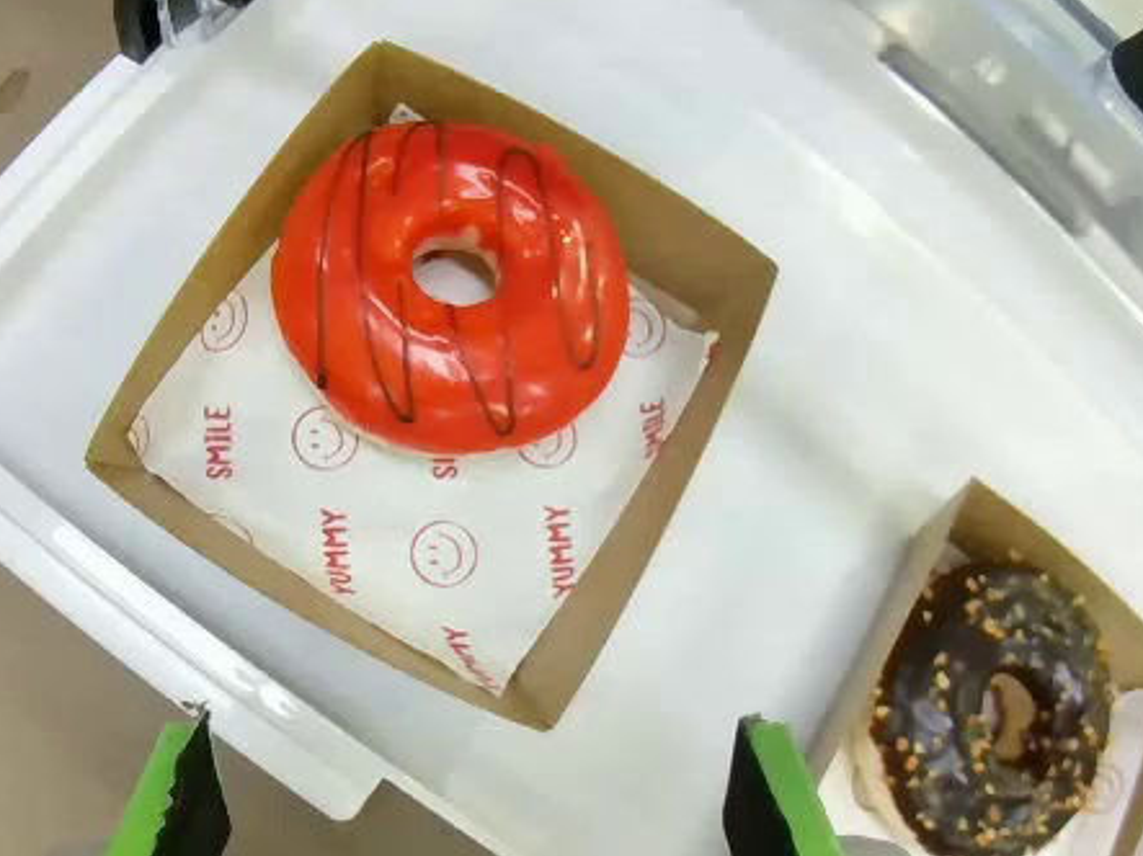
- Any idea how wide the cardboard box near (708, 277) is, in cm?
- 13.4cm.
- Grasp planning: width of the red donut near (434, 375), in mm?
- 89mm.
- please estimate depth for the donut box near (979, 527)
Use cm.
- 24.8cm.
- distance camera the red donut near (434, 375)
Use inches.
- 8.6in.
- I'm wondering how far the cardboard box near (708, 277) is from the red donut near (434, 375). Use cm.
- 8.6cm.
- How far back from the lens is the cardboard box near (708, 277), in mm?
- 248mm.
